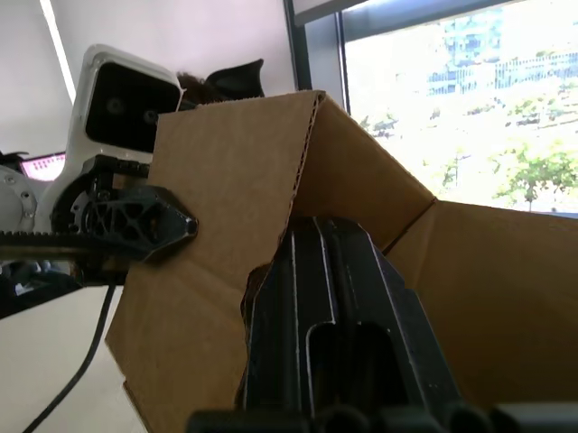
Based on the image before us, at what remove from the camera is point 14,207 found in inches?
8.71

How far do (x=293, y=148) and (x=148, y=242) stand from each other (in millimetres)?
73

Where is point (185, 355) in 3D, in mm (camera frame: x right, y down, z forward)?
(-32, 43, 108)

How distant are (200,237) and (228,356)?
38 mm

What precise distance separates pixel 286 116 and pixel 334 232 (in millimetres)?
31

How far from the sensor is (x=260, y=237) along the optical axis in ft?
0.292

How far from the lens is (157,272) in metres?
0.133

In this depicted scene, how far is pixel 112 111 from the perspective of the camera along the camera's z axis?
6.95 inches

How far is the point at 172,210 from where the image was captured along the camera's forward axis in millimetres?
118

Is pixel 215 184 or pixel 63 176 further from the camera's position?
pixel 63 176

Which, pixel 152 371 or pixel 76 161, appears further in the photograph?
pixel 76 161

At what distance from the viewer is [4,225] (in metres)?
0.220

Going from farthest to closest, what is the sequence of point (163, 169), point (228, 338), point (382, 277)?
point (163, 169) > point (228, 338) > point (382, 277)

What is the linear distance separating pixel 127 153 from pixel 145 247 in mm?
82

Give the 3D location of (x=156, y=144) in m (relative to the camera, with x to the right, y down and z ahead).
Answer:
(-0.061, -0.033, 0.161)

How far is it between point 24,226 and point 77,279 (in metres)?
0.108

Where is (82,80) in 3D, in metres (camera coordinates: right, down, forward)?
(-0.104, -0.068, 0.174)

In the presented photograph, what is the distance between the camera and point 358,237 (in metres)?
0.076

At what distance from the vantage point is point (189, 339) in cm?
10.9

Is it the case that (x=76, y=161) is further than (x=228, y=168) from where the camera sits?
Yes

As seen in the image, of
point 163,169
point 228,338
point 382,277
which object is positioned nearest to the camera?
point 382,277

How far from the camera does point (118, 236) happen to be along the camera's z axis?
0.455ft

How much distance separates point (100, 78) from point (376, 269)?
0.167 metres
